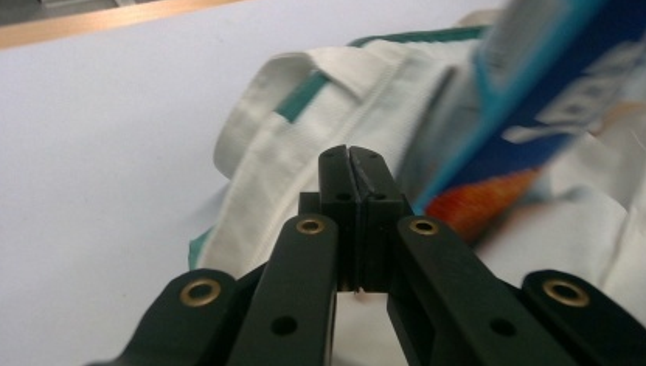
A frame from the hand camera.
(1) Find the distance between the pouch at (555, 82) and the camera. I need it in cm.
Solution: Roughly 9.7 cm.
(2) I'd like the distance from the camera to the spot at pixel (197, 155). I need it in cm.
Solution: Looks like 24.1 cm.
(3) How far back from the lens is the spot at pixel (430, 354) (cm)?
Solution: Approximately 6.6 cm.
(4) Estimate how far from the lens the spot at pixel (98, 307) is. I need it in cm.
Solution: It's about 17.6 cm away.
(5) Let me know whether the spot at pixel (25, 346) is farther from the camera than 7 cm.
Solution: yes
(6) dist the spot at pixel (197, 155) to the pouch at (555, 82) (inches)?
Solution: It's about 8.4 in.
